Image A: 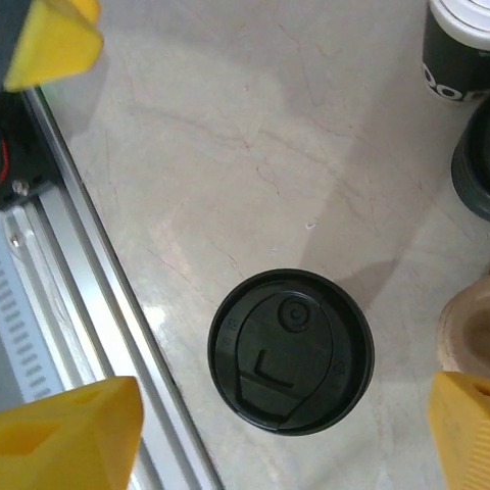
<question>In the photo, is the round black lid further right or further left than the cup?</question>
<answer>left</answer>
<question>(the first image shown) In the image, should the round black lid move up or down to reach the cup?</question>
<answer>up</answer>
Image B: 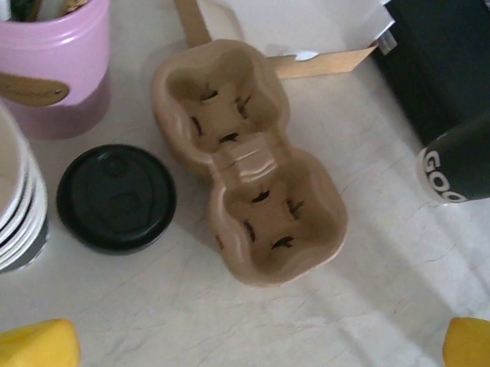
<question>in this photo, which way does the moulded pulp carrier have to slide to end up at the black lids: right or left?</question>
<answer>left</answer>
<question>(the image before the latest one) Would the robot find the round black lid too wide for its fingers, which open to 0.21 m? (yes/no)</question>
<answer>no</answer>
